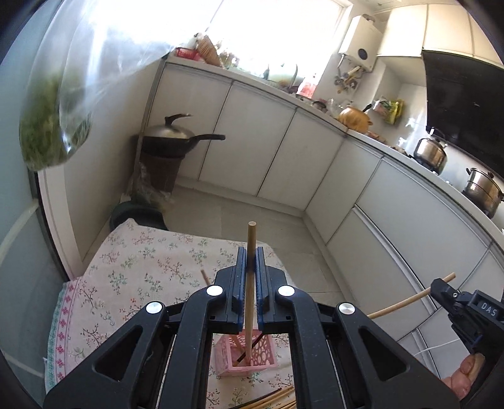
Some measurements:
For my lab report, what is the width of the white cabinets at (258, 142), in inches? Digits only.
15.4

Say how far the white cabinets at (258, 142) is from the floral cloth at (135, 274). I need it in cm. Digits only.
96.6

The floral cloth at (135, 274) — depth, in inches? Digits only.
13.7

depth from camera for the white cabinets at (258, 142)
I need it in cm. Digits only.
110.5

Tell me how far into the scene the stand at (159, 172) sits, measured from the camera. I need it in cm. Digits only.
84.7

